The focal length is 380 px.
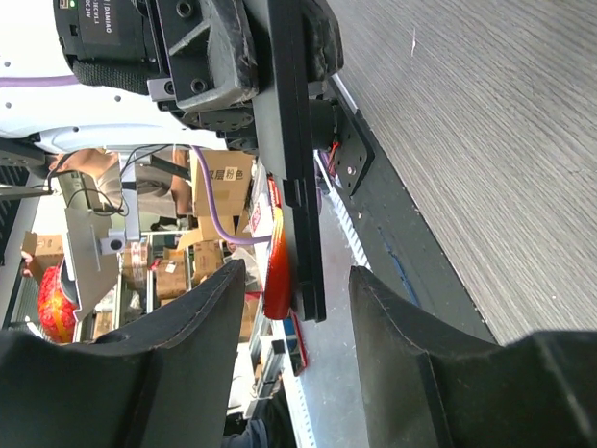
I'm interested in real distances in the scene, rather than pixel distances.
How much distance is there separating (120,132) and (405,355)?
39.9 centimetres

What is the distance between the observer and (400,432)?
0.074 meters

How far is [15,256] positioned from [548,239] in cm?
445.9

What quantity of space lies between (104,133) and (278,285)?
0.344 metres

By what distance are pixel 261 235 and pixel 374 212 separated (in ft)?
1.573

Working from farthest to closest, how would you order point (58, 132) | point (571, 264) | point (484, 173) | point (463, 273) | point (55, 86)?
point (58, 132), point (55, 86), point (463, 273), point (484, 173), point (571, 264)

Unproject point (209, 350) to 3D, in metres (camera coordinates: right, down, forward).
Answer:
(-0.022, 0.031, 0.092)

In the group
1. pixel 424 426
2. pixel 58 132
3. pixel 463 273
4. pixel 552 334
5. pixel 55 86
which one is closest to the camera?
pixel 552 334

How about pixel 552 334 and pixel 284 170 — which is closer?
pixel 552 334

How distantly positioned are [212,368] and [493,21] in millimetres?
276

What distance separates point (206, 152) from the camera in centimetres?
86.0

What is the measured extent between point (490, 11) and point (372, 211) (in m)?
0.212

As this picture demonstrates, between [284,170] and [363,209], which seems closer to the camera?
[284,170]

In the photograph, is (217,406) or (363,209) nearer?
(217,406)

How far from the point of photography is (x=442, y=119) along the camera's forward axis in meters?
0.300

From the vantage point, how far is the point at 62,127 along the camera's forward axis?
0.371m

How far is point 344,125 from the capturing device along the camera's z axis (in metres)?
0.445

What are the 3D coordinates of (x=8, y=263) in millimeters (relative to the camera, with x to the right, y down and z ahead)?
(-2766, 380, 3588)

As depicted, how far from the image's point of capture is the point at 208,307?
0.094m

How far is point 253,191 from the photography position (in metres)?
0.966

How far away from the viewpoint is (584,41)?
0.638 ft

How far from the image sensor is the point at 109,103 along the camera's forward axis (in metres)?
0.313

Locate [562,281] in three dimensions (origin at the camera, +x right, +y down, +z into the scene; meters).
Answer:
(0.151, 0.033, 0.211)
